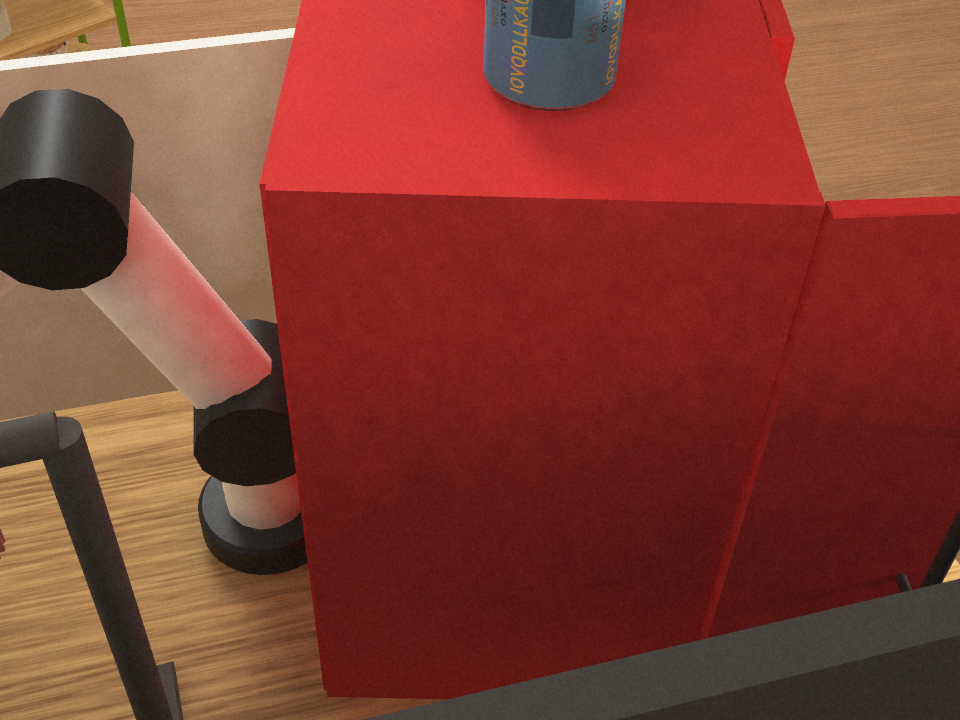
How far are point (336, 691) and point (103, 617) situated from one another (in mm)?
251

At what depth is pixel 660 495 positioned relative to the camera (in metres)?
0.753

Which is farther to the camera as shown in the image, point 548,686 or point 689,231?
point 689,231

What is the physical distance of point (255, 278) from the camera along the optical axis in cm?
155.5

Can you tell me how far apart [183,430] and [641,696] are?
822mm

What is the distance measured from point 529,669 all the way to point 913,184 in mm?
1955

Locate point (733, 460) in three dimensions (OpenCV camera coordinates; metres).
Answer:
(0.155, 0.062, 0.729)

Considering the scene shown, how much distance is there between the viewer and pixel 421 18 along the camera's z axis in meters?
0.709

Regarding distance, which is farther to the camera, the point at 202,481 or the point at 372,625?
the point at 202,481

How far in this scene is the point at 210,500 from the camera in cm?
102.6

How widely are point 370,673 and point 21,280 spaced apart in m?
0.389

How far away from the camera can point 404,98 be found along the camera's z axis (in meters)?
0.648

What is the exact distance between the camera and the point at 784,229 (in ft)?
1.971

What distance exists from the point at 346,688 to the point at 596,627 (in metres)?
0.209

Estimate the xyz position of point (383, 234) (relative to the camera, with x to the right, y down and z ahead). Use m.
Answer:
(-0.049, -0.064, 0.605)

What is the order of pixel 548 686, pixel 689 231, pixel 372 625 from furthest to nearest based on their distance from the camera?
pixel 372 625
pixel 689 231
pixel 548 686

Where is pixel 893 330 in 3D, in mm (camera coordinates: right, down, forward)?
(225, -16, 646)

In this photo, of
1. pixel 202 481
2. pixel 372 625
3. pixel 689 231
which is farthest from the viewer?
pixel 202 481

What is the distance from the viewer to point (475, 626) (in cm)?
86.3

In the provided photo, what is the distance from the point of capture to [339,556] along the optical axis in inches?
31.61

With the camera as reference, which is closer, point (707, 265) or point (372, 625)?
point (707, 265)

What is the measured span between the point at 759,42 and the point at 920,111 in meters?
2.239

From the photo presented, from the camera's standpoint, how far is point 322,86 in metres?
0.654
